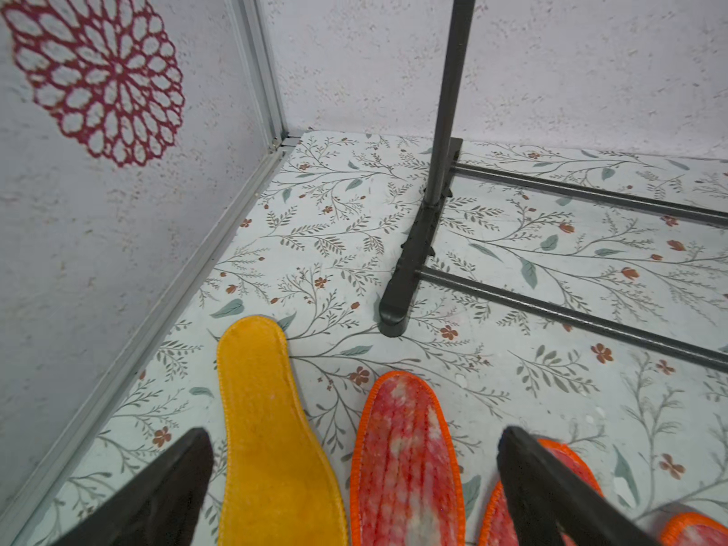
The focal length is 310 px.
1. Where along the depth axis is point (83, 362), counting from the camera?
It's about 314 mm away.
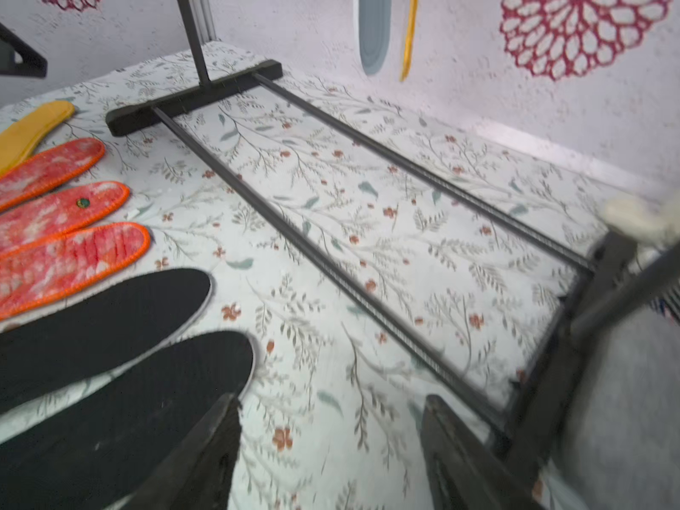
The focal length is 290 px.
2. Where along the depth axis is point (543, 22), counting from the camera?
It's about 378 mm away.
